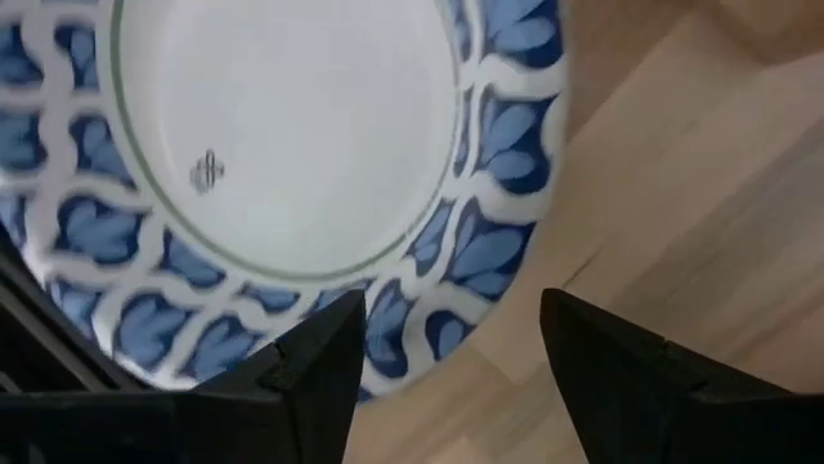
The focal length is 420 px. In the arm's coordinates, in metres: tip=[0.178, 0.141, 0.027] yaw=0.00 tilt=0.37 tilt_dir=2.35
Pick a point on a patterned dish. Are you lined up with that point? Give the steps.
Patterned dish: pixel (149, 230)
Going straight down, the gripper lands at: (454, 309)
Gap right in the picture ≈ -0.116 m
Gap up in the picture ≈ 0.018 m
Picture right, in the arm's axes = (cos(yaw), sin(yaw)) = (cos(0.00), sin(0.00)) = (1.000, 0.000)
Picture up, in the arm's axes = (-sin(yaw), cos(yaw)) = (0.000, 1.000)
Move = gap right × picture right + gap up × picture up = -0.116 × (1.000, 0.000) + 0.018 × (0.000, 1.000) = (-0.116, 0.018) m
New position = tip + move = (0.178, 0.141) + (-0.116, 0.018) = (0.062, 0.159) m
Distance to move = √((-0.116)² + 0.018²) = 0.117 m
Lined up (within 0.02 m)? 0.117 ≥ 0.02, so no
